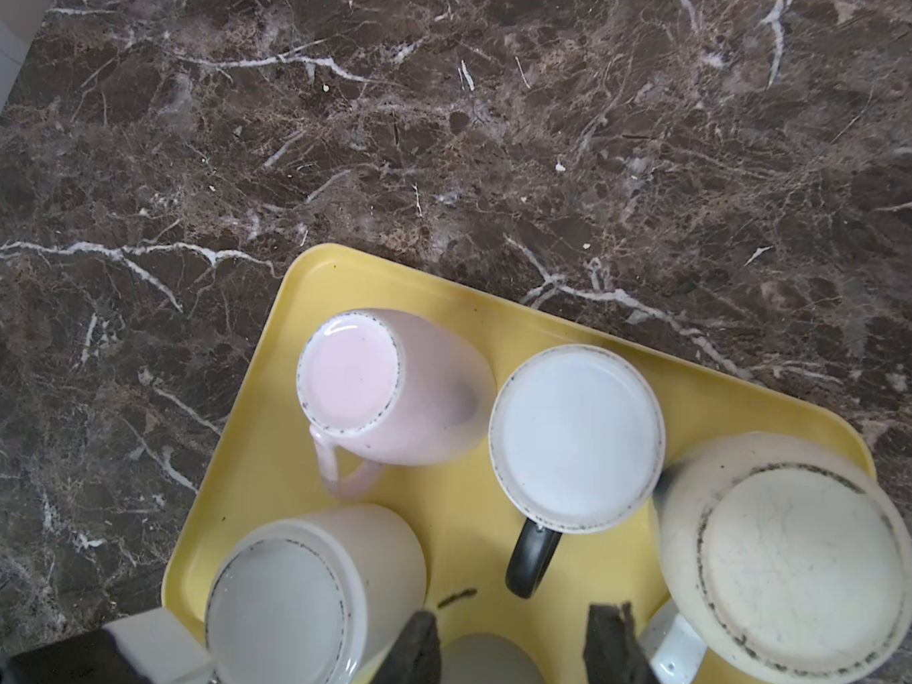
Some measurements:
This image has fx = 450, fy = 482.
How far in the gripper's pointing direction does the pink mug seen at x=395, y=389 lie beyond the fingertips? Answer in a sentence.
Projected onto the approach axis, the distance from the fingertips to the pink mug seen at x=395, y=389 comes to 10.8cm.
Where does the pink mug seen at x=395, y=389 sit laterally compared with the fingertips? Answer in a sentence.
Centering the tool tip on the pink mug seen at x=395, y=389 calls for a sideways translation of 4.8cm to the left.
